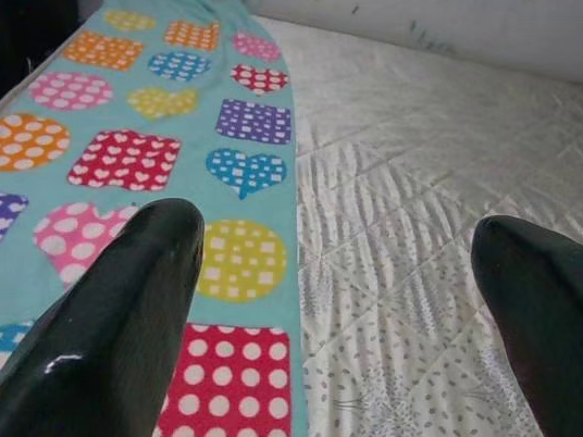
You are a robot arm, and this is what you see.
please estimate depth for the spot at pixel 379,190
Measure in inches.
It's about 27.5 inches away.
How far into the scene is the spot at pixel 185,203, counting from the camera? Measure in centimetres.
Roughly 9.6 centimetres.
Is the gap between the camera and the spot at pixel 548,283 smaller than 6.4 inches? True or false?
true
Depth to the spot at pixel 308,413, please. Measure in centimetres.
That's 41.9 centimetres.
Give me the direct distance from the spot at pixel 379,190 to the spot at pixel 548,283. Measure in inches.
Roughly 25.1 inches in a straight line.
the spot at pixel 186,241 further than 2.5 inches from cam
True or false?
true
